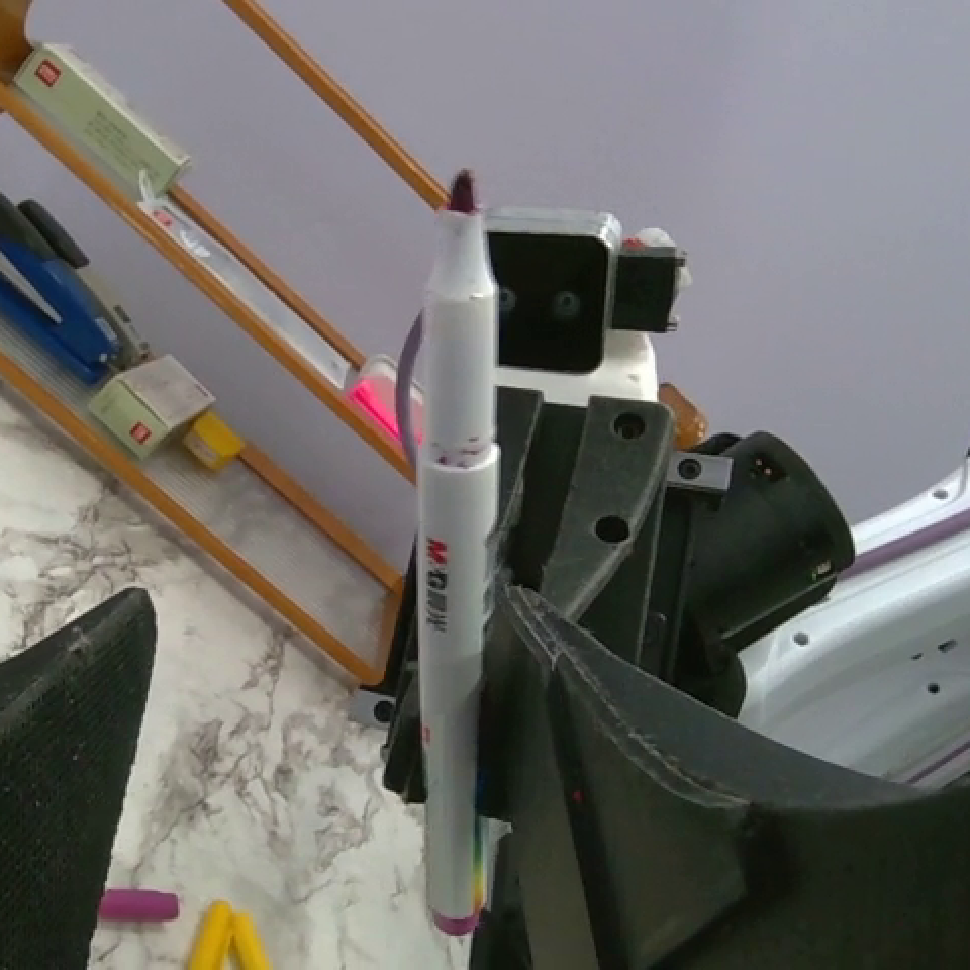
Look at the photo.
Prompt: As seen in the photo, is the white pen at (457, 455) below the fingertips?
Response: no

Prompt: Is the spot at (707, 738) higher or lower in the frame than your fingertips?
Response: lower

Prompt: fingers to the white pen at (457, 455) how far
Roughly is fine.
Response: 5 cm

